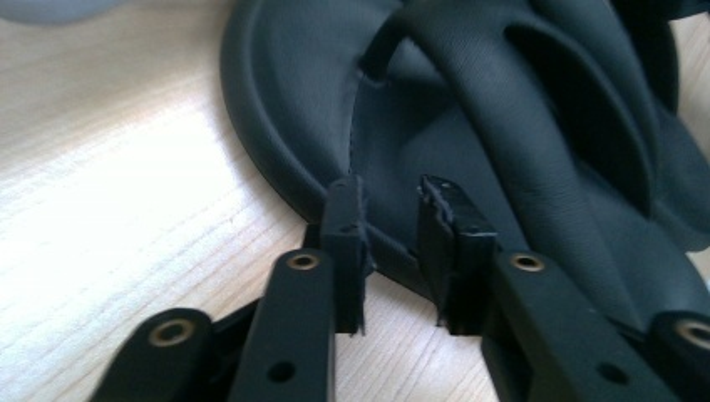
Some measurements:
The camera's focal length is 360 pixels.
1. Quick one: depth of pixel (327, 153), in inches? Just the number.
5.1
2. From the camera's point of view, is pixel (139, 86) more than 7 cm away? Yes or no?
Yes
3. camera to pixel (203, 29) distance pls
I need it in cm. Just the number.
14.4
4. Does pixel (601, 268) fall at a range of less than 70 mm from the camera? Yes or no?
No
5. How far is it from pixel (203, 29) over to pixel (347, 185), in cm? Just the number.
9.9
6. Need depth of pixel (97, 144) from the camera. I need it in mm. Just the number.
118
